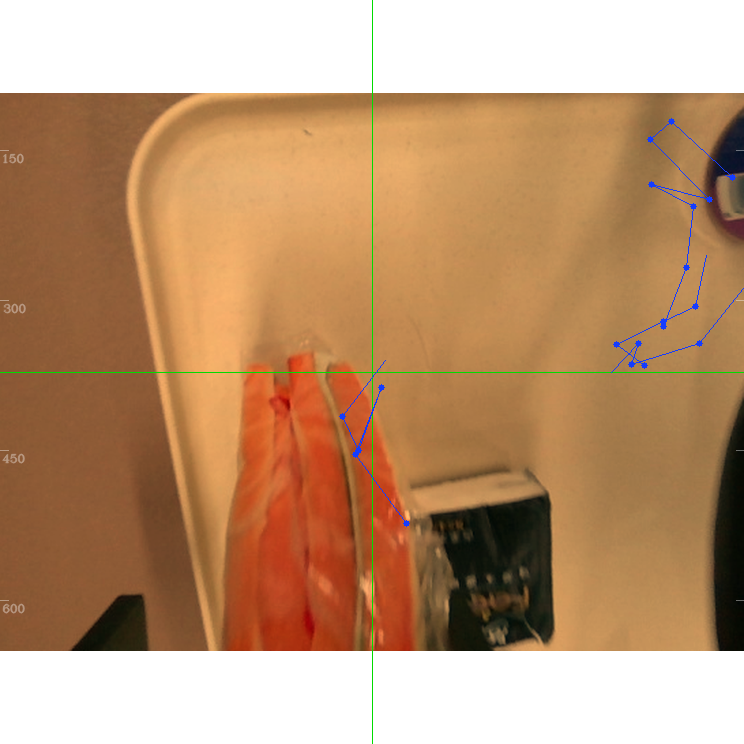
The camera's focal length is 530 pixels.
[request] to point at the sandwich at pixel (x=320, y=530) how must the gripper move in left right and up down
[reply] 0.8 cm to the right, 2.8 cm up
